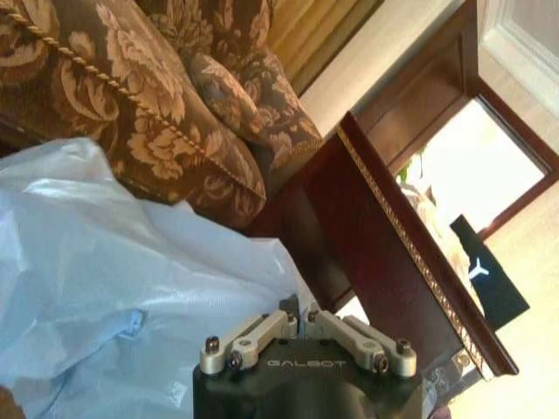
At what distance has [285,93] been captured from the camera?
155.0 centimetres

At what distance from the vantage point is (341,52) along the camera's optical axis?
295.5 centimetres

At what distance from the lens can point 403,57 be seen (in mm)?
2272

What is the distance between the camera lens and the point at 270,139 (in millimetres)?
1321

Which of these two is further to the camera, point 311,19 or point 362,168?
point 311,19

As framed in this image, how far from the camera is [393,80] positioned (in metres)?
2.33

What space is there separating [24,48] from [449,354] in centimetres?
86.5

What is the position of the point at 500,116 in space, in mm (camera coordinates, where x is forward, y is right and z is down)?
(2659, 2054, -675)

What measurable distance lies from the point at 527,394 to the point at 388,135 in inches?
72.70

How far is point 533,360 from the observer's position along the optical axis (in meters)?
2.15

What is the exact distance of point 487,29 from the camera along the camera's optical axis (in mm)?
2854

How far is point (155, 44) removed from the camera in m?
0.94

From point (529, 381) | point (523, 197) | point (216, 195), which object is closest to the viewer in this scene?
point (216, 195)

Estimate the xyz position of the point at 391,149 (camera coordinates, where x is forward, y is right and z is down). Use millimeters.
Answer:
(2744, 1052, -453)

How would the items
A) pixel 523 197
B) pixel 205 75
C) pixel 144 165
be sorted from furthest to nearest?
1. pixel 523 197
2. pixel 205 75
3. pixel 144 165

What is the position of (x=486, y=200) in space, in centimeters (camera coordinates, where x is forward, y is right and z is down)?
(257.4, 185.2, -8.0)

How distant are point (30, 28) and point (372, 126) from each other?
90.07 inches

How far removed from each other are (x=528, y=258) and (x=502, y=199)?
1.410 feet

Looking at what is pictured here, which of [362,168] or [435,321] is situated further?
[362,168]

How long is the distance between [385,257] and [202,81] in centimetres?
88.7

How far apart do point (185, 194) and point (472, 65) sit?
115.71 inches

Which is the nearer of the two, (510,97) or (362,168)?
(362,168)

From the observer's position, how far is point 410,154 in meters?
2.90
